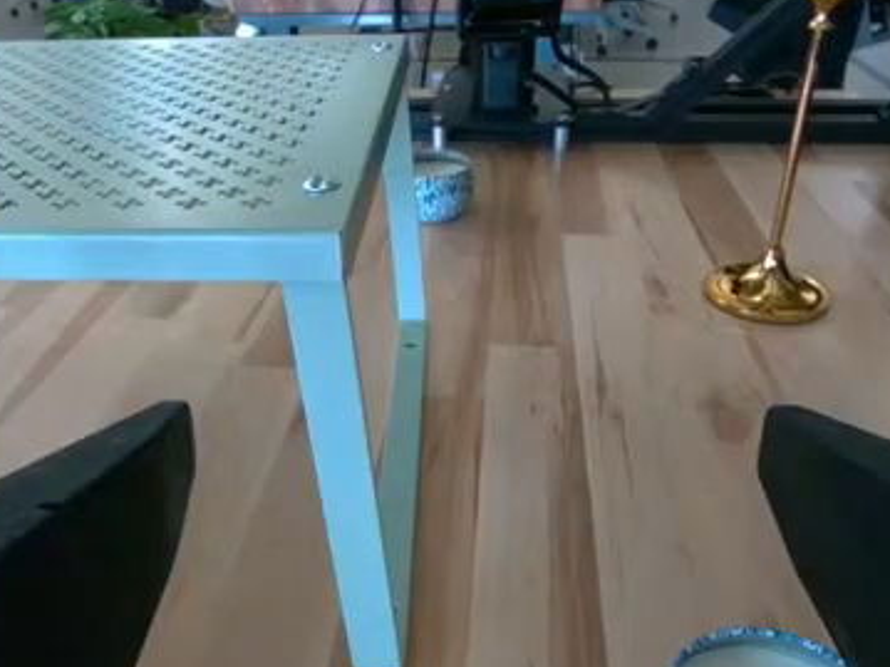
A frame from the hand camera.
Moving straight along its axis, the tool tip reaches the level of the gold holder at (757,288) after 0.33 m.
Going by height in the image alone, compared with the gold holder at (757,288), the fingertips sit lower.
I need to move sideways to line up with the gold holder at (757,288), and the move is 0.18 m right.
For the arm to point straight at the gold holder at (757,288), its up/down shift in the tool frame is 0.08 m down.
